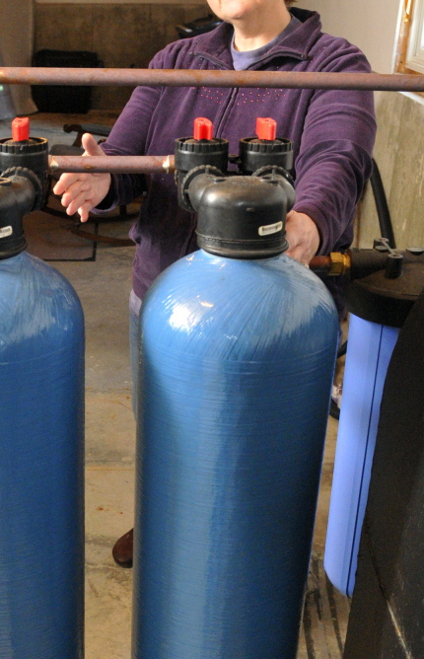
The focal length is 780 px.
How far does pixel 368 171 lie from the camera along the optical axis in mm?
1354

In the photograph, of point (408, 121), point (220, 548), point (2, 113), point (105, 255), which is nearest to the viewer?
point (220, 548)

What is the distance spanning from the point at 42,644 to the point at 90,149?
2.35ft

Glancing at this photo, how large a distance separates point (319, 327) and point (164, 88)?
87 centimetres

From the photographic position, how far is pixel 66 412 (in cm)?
91

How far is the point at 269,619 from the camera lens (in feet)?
3.19

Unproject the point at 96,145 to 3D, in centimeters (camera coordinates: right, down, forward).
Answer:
(-18, -28, 121)

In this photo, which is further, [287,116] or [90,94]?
[90,94]

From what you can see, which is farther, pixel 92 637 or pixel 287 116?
pixel 92 637

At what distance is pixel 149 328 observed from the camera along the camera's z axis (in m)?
0.87

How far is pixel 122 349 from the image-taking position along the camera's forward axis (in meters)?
3.34

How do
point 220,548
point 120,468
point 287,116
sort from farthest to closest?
point 120,468 > point 287,116 > point 220,548

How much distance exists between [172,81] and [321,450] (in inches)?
21.0

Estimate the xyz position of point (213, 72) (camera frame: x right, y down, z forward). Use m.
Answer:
(0.00, -0.35, 1.07)

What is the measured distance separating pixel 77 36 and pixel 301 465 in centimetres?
946

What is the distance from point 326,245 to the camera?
1.16 metres

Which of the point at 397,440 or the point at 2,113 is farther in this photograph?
the point at 2,113

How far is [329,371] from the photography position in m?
0.91

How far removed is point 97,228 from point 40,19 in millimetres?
5528

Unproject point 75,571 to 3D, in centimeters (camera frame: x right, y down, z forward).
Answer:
(-18, 32, 101)

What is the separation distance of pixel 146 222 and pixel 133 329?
0.76ft

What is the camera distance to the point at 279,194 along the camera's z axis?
85cm

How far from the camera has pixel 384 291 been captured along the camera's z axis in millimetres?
1116
